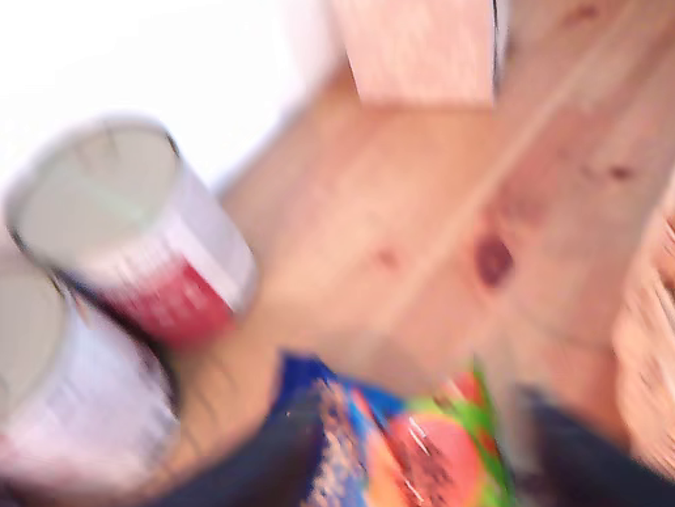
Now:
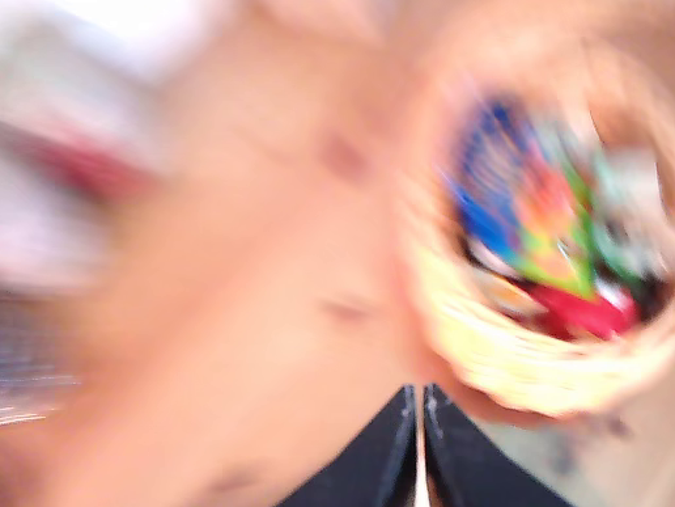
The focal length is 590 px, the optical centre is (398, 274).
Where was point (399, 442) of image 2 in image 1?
on the gripper
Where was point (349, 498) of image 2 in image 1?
on the gripper
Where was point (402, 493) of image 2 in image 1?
on the gripper
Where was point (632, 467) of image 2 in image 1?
out of view
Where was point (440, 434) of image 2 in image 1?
on the gripper
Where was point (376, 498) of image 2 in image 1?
on the gripper
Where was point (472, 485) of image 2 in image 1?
on the gripper
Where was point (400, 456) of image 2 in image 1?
on the gripper
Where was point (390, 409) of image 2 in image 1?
on the gripper
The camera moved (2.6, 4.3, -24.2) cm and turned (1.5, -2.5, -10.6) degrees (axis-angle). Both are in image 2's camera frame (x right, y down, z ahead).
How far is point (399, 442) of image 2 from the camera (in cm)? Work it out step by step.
In image 1: it moves with the camera, so can't triangulate
Depth by eye ~ 10.3 cm
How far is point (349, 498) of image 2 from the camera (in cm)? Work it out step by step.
In image 1: it moves with the camera, so can't triangulate
Depth by eye ~ 8.4 cm
